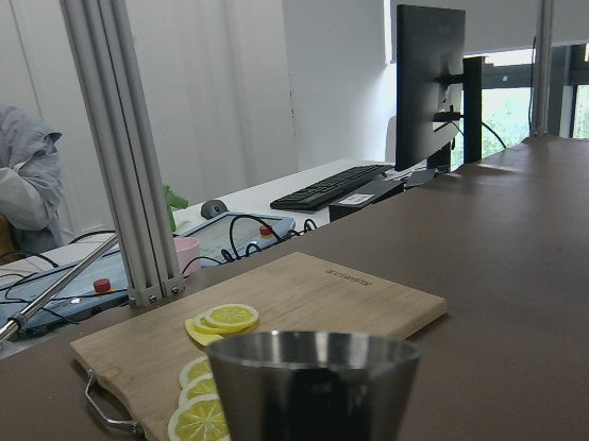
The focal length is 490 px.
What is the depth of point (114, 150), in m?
0.55
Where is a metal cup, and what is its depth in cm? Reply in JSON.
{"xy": [316, 401], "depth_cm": 12.2}
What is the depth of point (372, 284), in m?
0.58
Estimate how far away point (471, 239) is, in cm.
71.3
